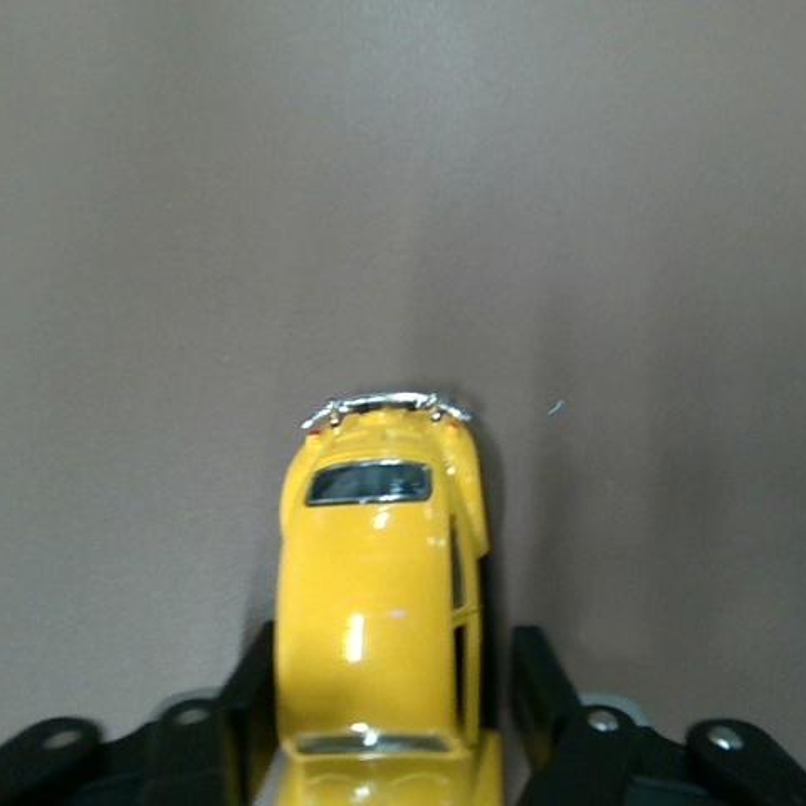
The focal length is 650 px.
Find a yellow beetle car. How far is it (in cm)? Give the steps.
Position in the image: (382, 502)
Edges: (278, 601), (481, 598)
Size in pixels = sqrt((481 - 278)^2 + (601 - 598)^2) = 203 px
Real size: about 4.2 cm
Distance = focal length * real size / size in pixels = 650 * 4.2 / 203 = 13.4 cm
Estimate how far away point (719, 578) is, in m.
0.15
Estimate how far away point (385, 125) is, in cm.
18.9
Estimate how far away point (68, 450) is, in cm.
17.6
